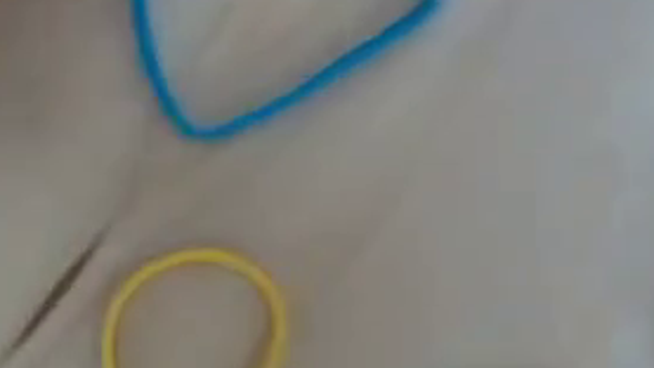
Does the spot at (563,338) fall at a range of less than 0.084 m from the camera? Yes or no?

No

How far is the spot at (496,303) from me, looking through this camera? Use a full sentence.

From the viewpoint of this photo, the spot at (496,303) is 0.152 m away.

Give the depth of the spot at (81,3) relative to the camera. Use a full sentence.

The range from the camera to the spot at (81,3) is 0.138 m.

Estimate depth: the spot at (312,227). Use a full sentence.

Looking through the camera, the spot at (312,227) is about 0.146 m away.

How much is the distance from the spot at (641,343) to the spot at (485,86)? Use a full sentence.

The direct distance between the spot at (641,343) and the spot at (485,86) works out to 0.058 m.

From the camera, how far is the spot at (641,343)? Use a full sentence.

The depth of the spot at (641,343) is 0.158 m.

